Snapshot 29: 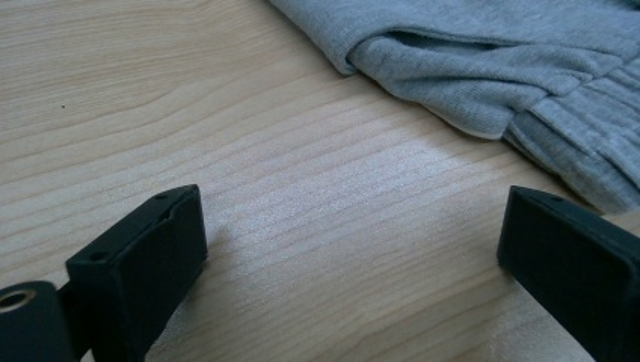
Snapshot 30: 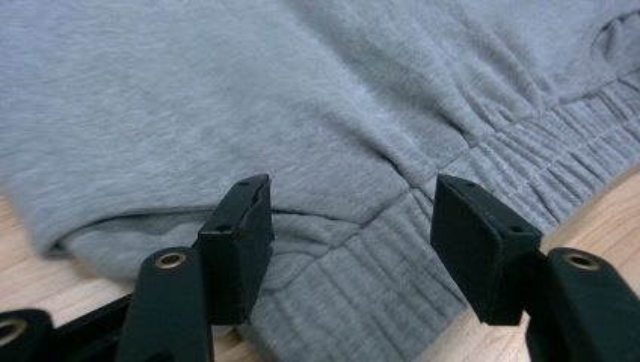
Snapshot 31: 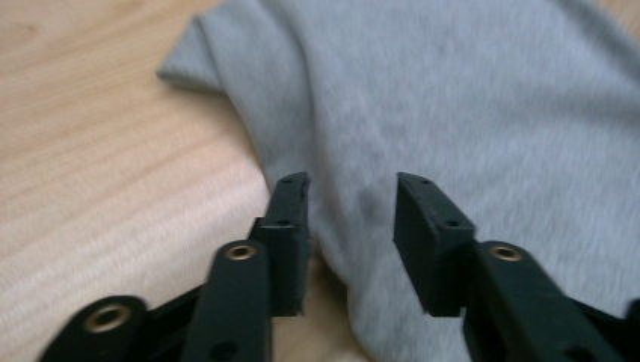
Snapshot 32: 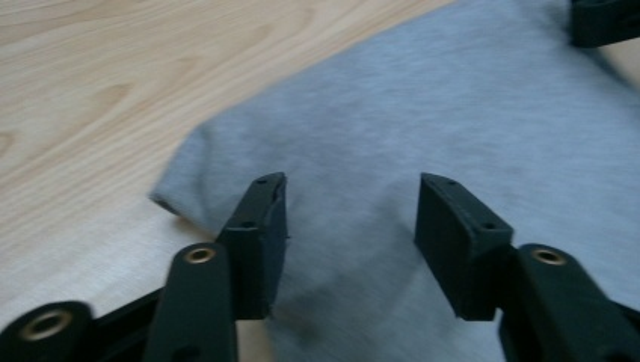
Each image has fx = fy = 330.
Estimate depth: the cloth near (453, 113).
15.8 cm
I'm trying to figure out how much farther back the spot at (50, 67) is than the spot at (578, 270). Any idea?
9.4 cm
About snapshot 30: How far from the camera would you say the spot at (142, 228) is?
9.2 cm
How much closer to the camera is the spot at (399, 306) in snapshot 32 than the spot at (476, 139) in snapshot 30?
4.0 cm
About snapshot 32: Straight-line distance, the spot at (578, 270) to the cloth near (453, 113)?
11.0 cm
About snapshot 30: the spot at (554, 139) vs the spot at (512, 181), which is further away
The spot at (554, 139)
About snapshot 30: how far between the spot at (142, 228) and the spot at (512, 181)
13.3 cm
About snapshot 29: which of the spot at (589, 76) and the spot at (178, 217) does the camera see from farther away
The spot at (589, 76)
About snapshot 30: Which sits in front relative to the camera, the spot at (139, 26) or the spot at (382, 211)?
The spot at (382, 211)
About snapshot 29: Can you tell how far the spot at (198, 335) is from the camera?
8.7 cm
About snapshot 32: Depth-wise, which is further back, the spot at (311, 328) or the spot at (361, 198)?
The spot at (361, 198)
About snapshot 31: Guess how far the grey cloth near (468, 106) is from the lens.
16.2 cm
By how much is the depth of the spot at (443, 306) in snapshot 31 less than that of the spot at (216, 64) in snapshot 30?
7.1 cm
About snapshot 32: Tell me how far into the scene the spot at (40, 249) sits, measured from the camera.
12.0 cm
